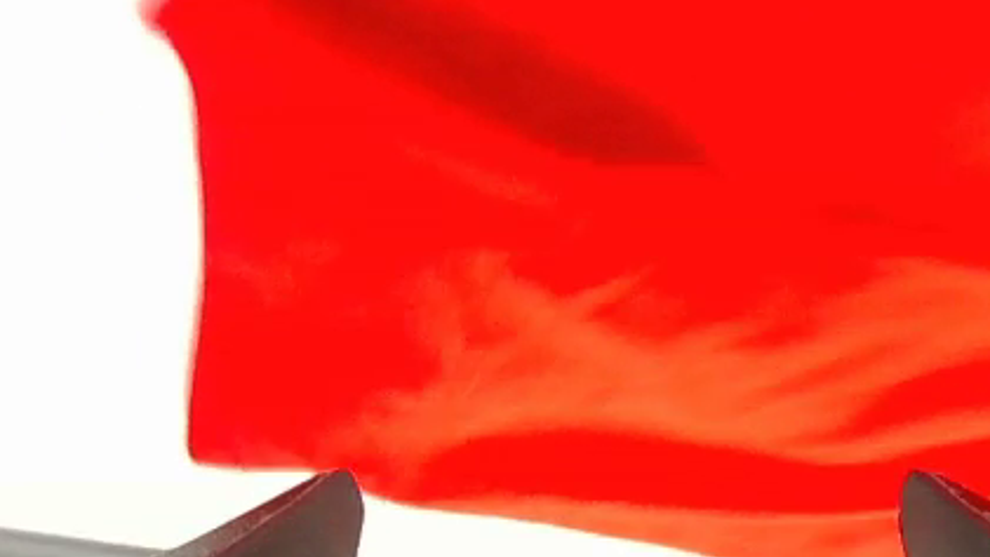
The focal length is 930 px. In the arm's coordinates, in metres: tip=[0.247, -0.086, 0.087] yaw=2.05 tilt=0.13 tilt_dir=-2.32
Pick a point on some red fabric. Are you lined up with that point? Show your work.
Red fabric: at (690, 175)
Spot straight below the gripper: (641, 242)
Offset right in the image ≈ 0.010 m
Offset up in the image ≈ 0.016 m
Image right, in the arm's axes = (cos(yaw), sin(yaw)) = (cos(2.05), sin(2.05)) = (-0.461, 0.887)
Image up, in the arm's axes = (-sin(yaw), cos(yaw)) = (-0.887, -0.461)
Move = offset right · image right + offset up · image up = 0.010 · (-0.461, 0.887) + 0.016 · (-0.887, -0.461) = (-0.019, 0.001) m
Target = tip + move = (0.247, -0.086) + (-0.019, 0.001) = (0.228, -0.085) m
Length of the move = √((-0.019)² + 0.001²) = 0.019 m
Lined up (within 0.02 m)? 0.019 < 0.02, so yes
